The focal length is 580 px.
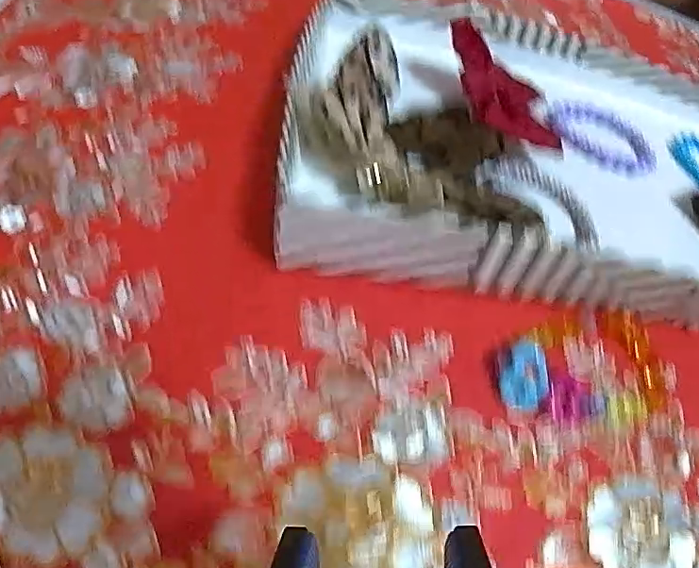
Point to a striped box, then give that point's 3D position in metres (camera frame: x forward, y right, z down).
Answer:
(384, 253), at (0.226, 0.013, -0.012)

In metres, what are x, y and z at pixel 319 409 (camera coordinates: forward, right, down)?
(0.199, -0.011, 0.043)

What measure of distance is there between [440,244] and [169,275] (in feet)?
0.356

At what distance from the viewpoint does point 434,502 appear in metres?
0.182

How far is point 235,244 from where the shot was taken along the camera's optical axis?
245 mm

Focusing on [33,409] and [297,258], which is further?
[297,258]

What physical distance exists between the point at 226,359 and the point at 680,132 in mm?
371

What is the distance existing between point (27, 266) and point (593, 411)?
24.5cm

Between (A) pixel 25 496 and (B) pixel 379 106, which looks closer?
(A) pixel 25 496

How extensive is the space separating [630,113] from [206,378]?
13.77 inches

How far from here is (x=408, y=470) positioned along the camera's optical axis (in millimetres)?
188

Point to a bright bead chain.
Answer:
(573, 375)

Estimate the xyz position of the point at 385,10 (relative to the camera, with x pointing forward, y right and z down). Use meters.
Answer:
(0.366, 0.021, -0.188)

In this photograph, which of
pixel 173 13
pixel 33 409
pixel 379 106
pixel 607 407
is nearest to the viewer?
pixel 33 409

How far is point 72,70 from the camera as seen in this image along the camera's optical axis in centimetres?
33.2

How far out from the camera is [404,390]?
20.9 cm

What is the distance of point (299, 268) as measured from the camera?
0.239 meters

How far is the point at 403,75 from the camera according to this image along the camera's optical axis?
35.3 cm

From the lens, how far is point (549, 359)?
227 mm
